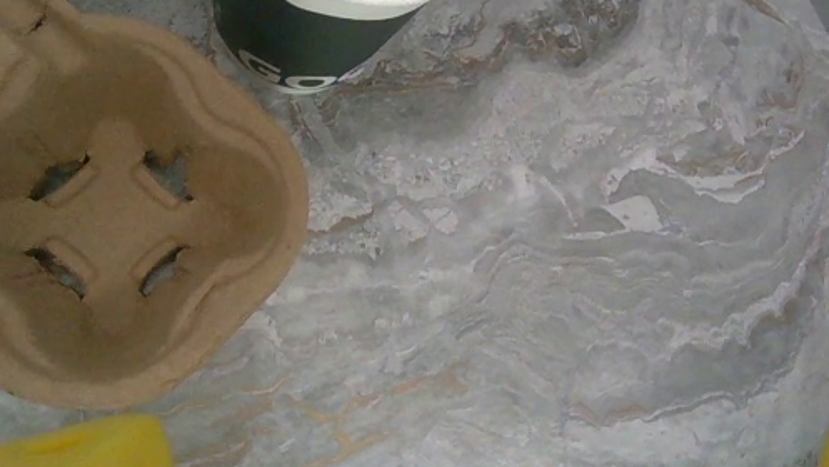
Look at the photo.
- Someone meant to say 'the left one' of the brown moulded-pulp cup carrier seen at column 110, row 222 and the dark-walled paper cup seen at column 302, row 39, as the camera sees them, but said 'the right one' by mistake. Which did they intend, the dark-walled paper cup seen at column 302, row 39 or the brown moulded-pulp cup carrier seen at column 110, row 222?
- The brown moulded-pulp cup carrier
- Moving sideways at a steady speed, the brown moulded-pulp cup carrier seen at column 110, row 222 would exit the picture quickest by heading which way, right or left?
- Left
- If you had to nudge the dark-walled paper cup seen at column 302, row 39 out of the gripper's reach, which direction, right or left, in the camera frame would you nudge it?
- Left
